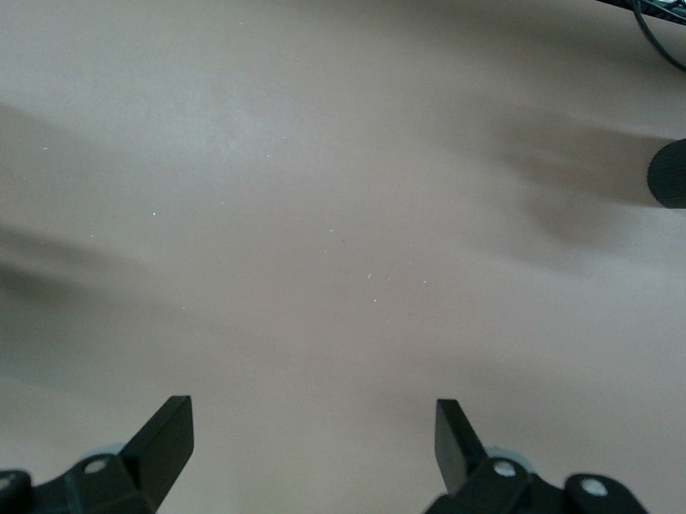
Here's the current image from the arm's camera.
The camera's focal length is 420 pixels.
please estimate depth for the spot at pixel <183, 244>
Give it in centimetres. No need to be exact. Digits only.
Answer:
62
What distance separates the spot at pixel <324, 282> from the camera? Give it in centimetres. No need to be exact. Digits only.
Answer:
61
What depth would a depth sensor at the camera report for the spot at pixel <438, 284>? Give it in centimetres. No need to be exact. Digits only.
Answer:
61
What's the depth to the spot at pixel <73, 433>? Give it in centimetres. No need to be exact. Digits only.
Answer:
65
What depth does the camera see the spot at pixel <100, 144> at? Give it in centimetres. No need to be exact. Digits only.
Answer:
61
